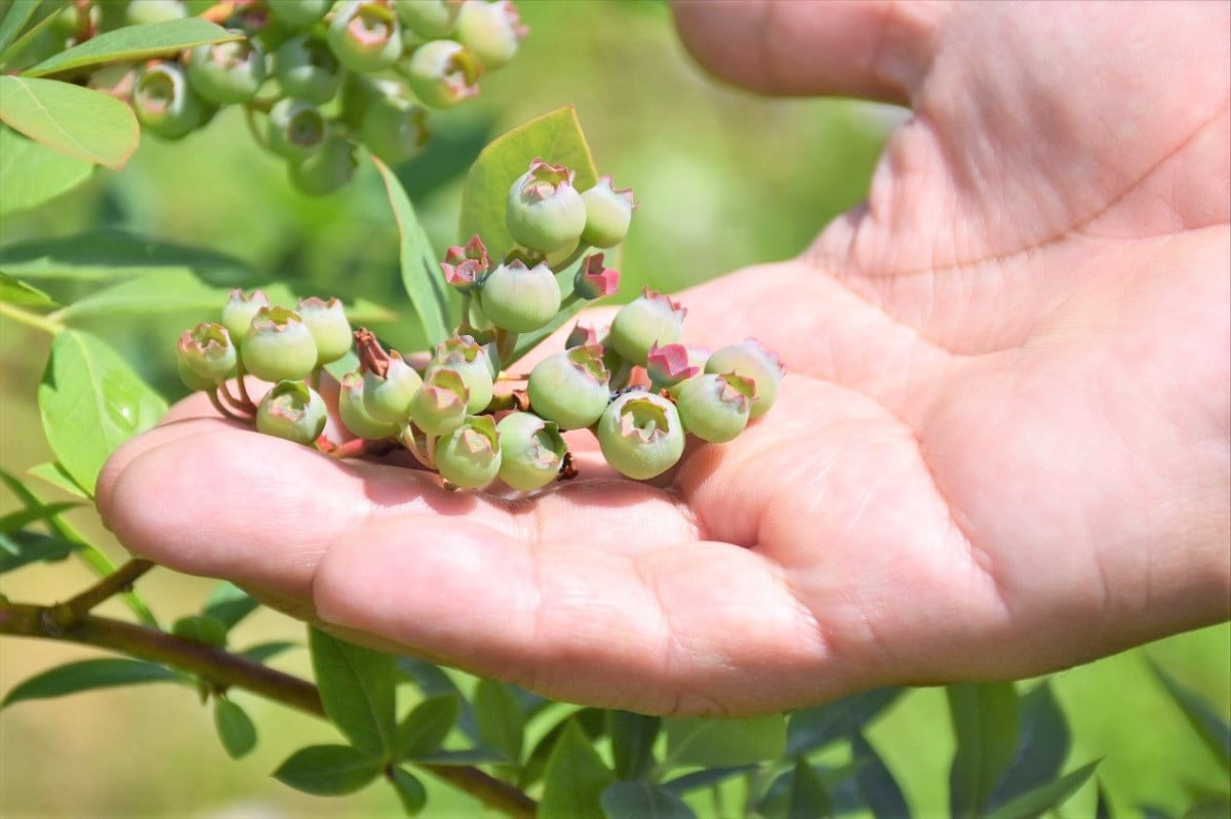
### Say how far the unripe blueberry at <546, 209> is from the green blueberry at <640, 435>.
3 cm

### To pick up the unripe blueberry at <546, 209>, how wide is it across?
1 cm

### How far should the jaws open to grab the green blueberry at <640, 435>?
1 cm

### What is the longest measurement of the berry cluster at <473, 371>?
8 cm

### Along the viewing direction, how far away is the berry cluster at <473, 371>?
24 cm

